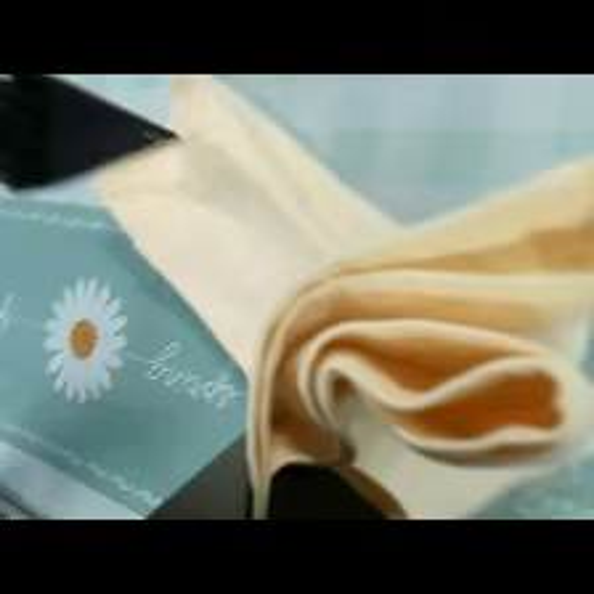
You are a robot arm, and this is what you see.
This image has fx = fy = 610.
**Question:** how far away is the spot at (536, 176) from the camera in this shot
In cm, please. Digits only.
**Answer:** 37.6

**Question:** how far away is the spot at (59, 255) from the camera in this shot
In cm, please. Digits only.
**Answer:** 64.4

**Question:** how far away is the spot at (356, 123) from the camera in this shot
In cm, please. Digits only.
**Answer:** 45.4

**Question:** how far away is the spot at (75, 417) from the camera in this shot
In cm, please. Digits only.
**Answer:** 60.1

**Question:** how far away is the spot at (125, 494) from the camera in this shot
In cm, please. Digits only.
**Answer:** 54.7

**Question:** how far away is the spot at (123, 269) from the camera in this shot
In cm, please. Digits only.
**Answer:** 58.4

